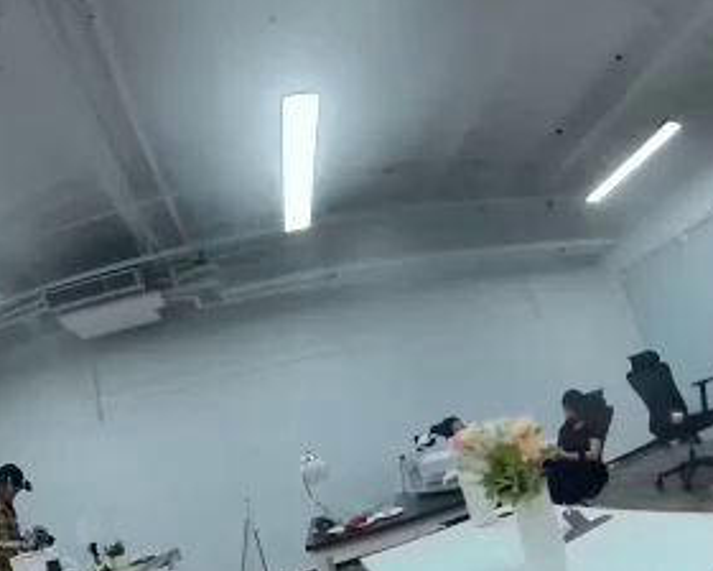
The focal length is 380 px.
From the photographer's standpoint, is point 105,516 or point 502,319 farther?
point 502,319

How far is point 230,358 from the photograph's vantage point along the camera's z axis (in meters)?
3.760

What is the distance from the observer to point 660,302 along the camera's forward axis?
426.5cm

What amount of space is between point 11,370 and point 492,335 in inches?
218.01

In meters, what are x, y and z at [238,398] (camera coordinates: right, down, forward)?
(-1.183, 1.084, 3.577)

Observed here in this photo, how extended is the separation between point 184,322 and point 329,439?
1.972 metres

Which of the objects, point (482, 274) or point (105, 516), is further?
point (482, 274)

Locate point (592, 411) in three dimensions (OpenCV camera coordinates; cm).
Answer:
(181.6, 86.8, 256.1)

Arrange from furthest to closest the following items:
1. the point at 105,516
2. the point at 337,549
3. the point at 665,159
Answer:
the point at 665,159 > the point at 105,516 > the point at 337,549

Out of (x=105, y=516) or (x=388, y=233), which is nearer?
(x=105, y=516)

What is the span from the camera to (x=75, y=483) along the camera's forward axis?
2.927 m

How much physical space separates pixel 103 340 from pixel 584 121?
225.04 inches

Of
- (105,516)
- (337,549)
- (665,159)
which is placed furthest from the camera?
(665,159)

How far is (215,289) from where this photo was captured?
3.552m

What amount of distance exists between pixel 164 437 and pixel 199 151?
8.575 feet

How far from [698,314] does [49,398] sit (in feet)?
24.072

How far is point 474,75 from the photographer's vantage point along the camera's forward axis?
330.4 centimetres

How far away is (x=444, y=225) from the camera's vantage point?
4815 millimetres

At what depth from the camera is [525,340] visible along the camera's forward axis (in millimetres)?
4394

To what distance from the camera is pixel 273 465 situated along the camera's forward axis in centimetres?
331.6

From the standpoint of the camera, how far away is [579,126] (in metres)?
4.076

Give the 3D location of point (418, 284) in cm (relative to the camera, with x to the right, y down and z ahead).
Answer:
(71.9, -2.6, 449.2)

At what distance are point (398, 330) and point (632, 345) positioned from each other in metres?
3.336
